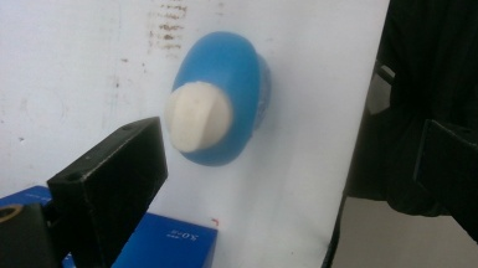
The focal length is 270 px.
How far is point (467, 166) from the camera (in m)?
0.076
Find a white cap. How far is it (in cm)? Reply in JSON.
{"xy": [198, 111], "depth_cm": 12.5}
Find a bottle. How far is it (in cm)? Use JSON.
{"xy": [217, 99], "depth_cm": 13.0}
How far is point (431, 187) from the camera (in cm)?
9.1
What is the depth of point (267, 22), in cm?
30.7
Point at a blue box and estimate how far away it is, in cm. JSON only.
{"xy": [170, 242], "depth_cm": 29.8}
